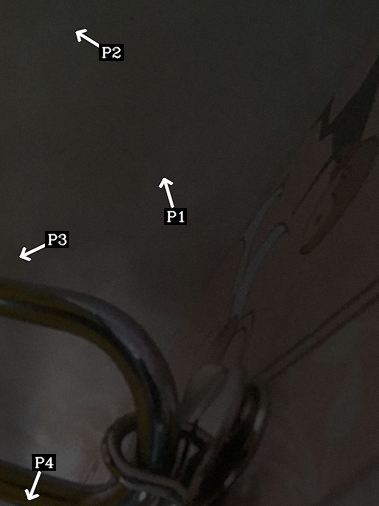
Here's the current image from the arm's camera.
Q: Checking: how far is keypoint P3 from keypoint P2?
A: About 43 mm
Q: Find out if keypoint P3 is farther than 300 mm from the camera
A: No
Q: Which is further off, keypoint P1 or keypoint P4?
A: Keypoint P1
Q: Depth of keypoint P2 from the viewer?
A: About 92 mm
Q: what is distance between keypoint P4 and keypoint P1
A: About 56 mm
